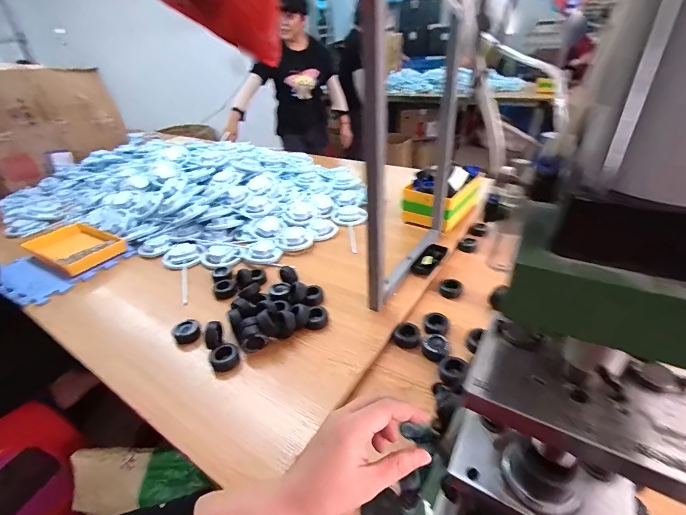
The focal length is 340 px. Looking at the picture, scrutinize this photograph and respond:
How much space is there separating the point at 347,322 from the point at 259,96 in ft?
7.691

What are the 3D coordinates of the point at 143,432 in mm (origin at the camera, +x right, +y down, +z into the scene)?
(-906, 793, 1543)

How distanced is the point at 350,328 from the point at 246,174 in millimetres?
830

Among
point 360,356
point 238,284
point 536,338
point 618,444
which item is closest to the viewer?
point 618,444

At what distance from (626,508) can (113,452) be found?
1.105m

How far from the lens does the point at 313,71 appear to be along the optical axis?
2241mm

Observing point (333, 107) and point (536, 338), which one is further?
point (333, 107)

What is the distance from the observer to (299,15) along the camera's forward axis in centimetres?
197.6

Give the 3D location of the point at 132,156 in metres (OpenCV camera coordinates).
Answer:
(-1.265, -0.609, 2.044)

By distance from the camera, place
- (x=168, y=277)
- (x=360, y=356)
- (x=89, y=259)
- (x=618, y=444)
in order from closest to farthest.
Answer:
(x=618, y=444), (x=360, y=356), (x=168, y=277), (x=89, y=259)

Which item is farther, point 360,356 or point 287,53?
point 287,53

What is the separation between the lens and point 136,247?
1.048 metres

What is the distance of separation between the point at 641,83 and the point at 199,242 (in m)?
0.993

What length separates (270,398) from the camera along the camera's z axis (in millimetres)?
517

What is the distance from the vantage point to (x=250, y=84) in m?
2.392

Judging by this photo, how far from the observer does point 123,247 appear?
1.037 metres

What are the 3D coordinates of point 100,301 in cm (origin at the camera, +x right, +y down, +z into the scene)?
(-62.1, 11.2, 87.1)

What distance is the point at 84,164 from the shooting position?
2.238 metres

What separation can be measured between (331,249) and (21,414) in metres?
0.902

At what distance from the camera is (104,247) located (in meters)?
1.018

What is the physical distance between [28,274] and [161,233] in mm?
368

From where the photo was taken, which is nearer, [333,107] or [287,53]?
[287,53]

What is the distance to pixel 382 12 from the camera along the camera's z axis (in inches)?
16.28
